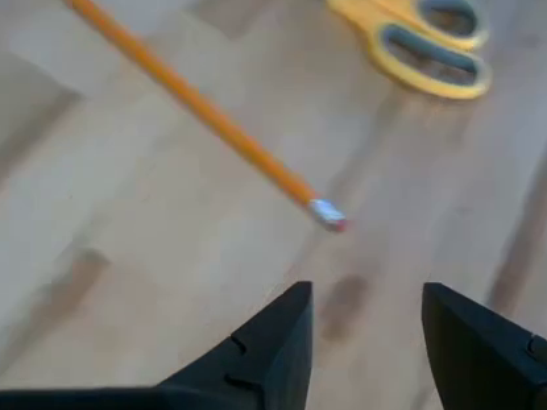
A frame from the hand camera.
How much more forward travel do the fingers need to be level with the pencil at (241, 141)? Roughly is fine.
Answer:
0.11 m ahead.
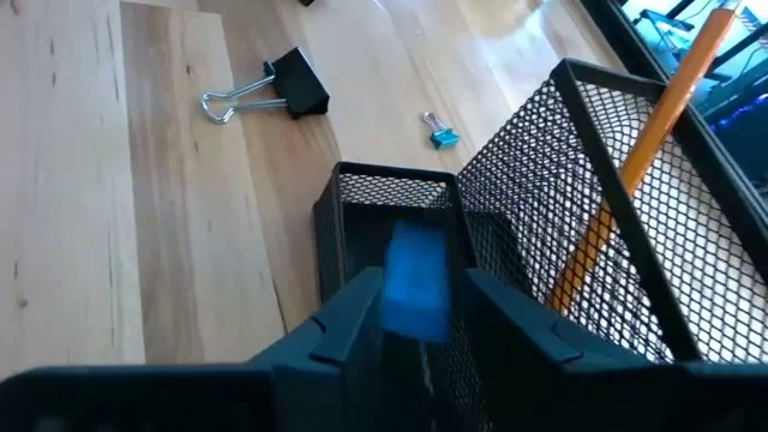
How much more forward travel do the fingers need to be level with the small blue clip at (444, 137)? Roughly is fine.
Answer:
0.13 m ahead.
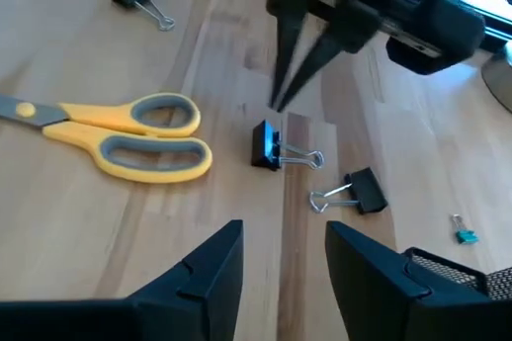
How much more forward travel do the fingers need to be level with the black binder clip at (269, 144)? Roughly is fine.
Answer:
0.13 m ahead.
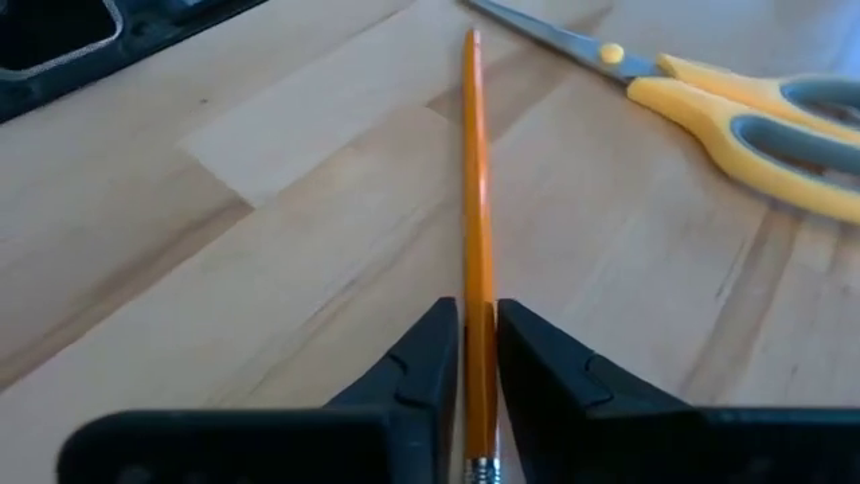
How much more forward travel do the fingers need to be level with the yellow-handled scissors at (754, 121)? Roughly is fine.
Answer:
0.04 m ahead.
